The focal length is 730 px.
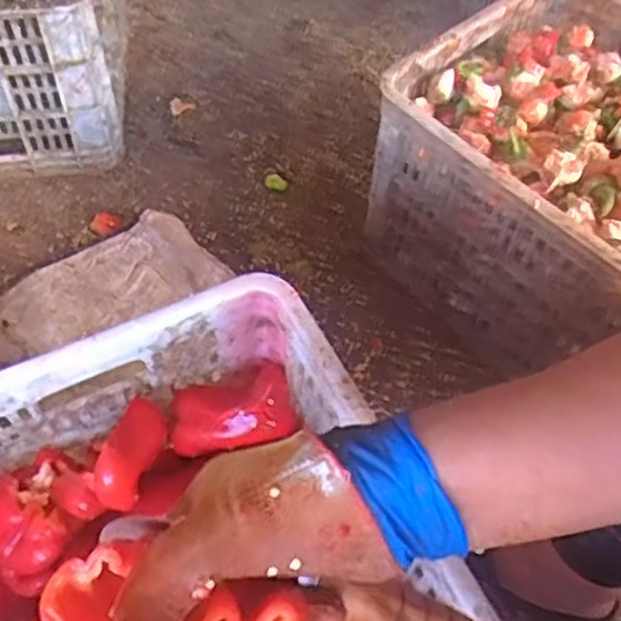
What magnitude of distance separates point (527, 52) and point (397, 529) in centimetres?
67.5

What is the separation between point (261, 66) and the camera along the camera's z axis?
1.168 metres

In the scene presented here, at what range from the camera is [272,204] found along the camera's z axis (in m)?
1.022

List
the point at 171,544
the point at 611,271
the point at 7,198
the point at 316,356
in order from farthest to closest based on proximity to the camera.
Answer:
1. the point at 7,198
2. the point at 611,271
3. the point at 316,356
4. the point at 171,544

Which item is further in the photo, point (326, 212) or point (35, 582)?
point (326, 212)

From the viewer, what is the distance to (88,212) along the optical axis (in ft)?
3.309

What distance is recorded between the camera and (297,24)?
121.6cm

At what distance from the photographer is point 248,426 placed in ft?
2.116

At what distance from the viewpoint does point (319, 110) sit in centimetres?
112.6

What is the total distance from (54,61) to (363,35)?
55.5 cm

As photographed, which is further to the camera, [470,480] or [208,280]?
[208,280]

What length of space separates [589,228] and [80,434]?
1.639ft

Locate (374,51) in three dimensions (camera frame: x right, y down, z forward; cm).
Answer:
(10.8, -43.8, 120.0)

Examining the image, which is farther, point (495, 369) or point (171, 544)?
point (495, 369)

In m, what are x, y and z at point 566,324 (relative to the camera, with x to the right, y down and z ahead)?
(0.268, 0.013, 0.786)

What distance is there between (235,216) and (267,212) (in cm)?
4.6

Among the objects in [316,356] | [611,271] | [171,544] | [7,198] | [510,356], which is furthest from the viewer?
[7,198]

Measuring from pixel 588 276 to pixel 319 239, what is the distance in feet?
1.281

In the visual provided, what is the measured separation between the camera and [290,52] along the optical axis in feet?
3.889

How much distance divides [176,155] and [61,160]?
0.163m

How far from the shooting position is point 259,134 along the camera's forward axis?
1094 mm

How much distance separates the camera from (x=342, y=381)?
0.574m

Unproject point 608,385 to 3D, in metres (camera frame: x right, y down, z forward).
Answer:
(0.131, 0.032, 0.333)
